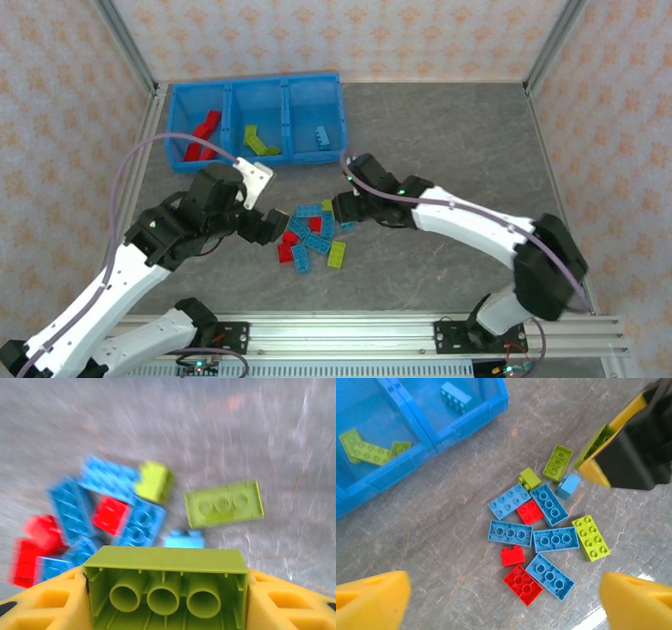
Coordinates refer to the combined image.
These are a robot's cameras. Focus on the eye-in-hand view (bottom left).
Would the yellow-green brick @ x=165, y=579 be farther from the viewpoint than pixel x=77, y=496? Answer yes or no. No.
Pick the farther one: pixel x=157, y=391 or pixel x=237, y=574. Pixel x=157, y=391.
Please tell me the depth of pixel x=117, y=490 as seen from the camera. Around 0.197 metres.
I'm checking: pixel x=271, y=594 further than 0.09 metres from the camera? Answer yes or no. No.
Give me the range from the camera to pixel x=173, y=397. Around 0.214 metres.
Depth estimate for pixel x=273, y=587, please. Around 0.072 metres.
